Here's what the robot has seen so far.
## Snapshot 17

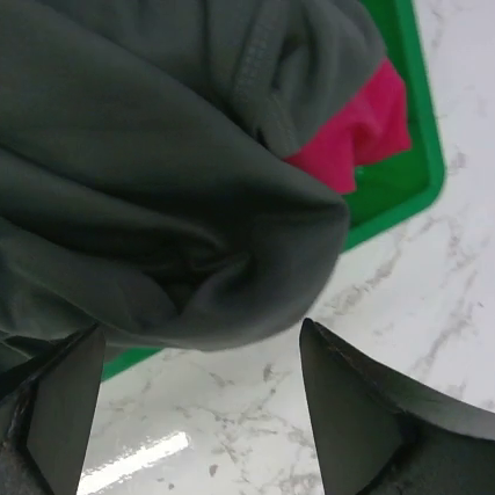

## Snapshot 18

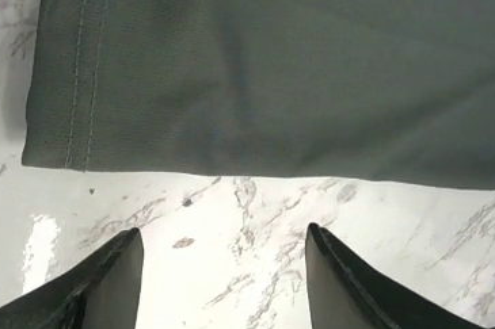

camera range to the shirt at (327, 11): 207 mm.
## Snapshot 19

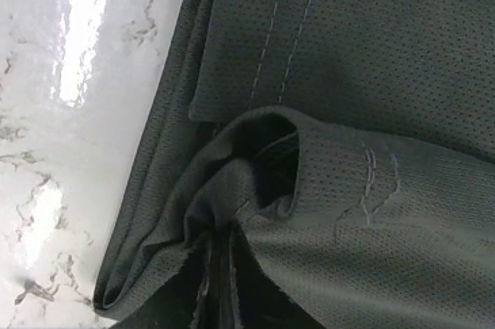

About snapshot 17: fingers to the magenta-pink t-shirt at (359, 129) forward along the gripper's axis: 112 mm.
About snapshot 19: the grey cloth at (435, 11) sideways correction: Right 47 mm.
